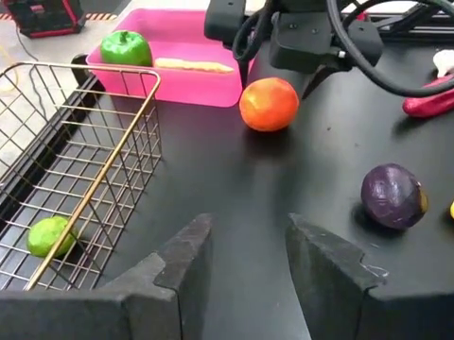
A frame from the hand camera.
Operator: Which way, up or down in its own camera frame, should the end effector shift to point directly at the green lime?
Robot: Down.
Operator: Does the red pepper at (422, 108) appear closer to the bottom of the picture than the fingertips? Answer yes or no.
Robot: No.
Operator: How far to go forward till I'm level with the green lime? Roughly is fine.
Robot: 7 inches.
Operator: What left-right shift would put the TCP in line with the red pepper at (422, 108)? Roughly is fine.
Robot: 10 inches to the right.
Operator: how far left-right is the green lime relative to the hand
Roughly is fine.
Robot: 8 inches to the left.
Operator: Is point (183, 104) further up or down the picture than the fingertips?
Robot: Up.
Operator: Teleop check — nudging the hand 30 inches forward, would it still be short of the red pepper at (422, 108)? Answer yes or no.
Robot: No.
